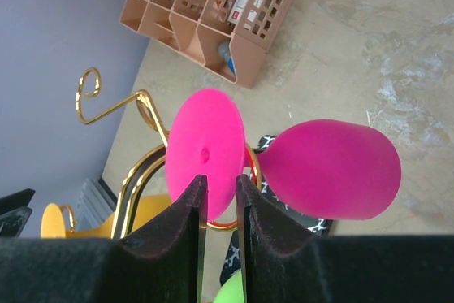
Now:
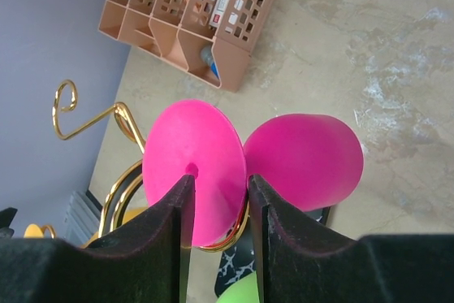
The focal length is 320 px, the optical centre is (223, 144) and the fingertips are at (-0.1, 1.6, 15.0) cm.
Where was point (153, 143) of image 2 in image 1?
[175, 131]
